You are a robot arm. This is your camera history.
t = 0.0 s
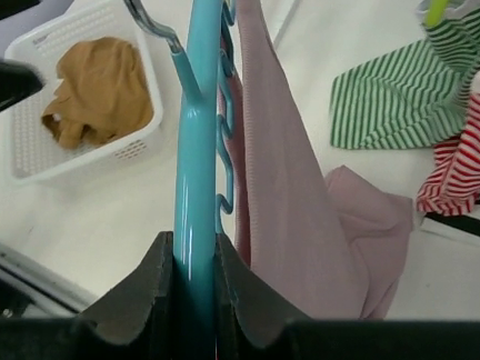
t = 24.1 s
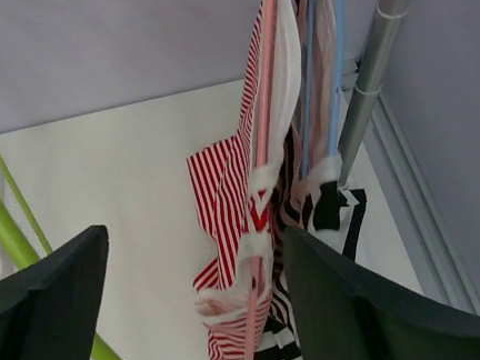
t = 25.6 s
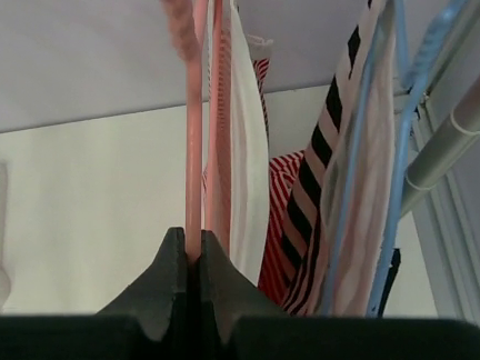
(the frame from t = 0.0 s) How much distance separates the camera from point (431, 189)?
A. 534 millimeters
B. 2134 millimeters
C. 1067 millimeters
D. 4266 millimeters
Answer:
A. 534 millimeters
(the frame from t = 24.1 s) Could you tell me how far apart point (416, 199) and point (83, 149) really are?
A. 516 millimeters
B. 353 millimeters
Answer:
A. 516 millimeters
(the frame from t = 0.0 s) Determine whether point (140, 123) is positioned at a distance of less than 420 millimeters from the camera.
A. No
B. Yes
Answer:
A. No
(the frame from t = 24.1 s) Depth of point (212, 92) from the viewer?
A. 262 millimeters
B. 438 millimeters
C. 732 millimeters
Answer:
C. 732 millimeters
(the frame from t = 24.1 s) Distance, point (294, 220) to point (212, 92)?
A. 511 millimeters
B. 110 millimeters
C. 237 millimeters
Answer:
A. 511 millimeters
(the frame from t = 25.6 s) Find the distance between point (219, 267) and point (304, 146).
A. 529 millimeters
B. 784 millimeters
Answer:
A. 529 millimeters
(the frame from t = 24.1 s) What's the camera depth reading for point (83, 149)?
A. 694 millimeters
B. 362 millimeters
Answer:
A. 694 millimeters
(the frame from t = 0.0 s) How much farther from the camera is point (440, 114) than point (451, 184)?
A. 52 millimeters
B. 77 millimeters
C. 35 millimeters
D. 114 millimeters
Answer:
D. 114 millimeters
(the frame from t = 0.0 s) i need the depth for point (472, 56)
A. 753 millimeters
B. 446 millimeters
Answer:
B. 446 millimeters
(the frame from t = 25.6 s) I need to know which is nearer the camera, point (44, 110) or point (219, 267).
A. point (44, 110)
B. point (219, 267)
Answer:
B. point (219, 267)
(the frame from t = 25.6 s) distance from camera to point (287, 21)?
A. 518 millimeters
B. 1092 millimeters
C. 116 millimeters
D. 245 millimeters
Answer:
A. 518 millimeters
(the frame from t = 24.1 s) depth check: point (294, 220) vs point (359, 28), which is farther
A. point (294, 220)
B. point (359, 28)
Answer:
B. point (359, 28)
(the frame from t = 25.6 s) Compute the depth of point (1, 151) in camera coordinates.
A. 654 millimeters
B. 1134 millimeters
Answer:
A. 654 millimeters
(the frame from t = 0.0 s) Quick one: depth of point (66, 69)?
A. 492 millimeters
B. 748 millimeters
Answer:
B. 748 millimeters
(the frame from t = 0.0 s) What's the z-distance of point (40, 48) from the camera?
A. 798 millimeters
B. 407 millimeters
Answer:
A. 798 millimeters
